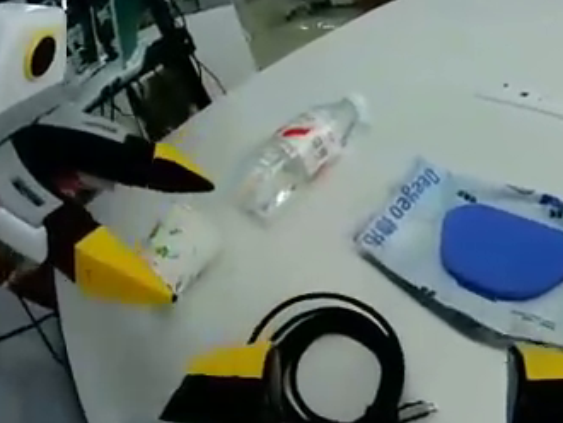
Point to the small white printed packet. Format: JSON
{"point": [185, 246]}
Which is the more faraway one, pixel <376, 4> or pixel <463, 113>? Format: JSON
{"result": "pixel <376, 4>"}
